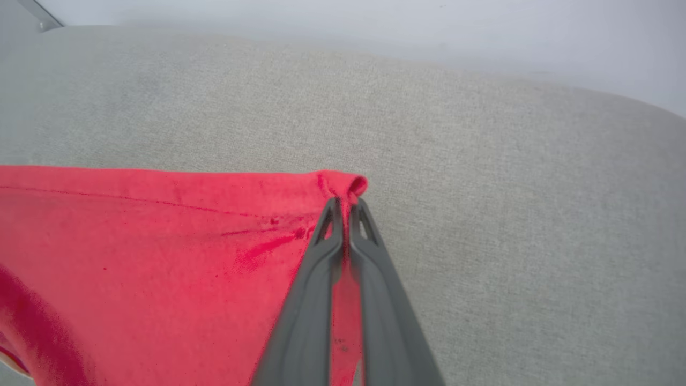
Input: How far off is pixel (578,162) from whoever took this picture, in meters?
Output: 0.257 m.
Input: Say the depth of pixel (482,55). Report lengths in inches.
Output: 18.1 in.
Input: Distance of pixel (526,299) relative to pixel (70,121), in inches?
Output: 21.5 in.
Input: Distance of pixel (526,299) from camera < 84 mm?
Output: No.
